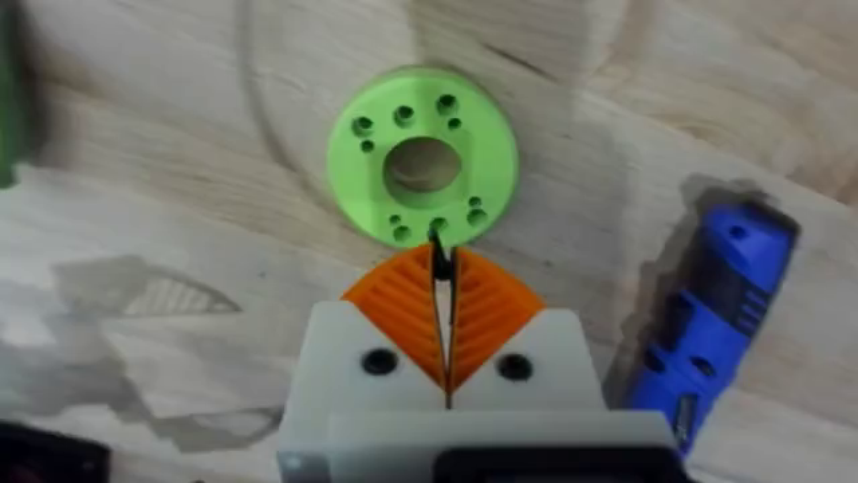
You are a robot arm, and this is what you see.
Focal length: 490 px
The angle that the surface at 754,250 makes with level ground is 6°.
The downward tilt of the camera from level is 55°.
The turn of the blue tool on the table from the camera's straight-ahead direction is 3°.
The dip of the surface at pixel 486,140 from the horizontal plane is 1°.
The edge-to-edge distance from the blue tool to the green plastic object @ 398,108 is 0.095 m.
